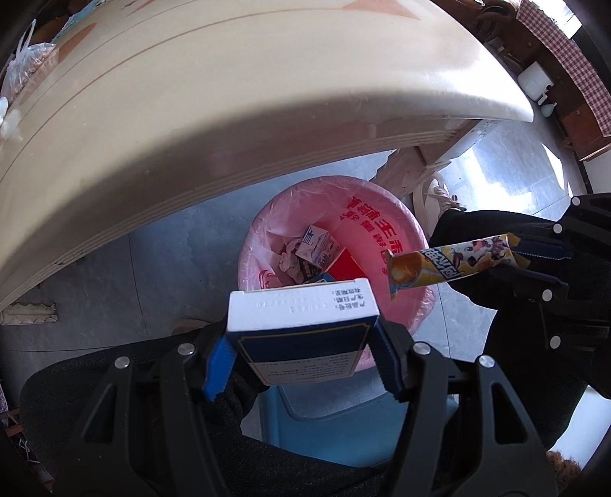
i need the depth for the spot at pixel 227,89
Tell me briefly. I'd say 9.9 cm.
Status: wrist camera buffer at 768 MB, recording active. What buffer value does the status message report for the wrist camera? The status message reports 768 MB.
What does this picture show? Two black grippers hold a blue and white box and a colorful snack wrapper near a pink-lined trash bin on a gray tiled floor beside a cream-colored table.
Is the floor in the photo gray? Yes, the floor is gray.
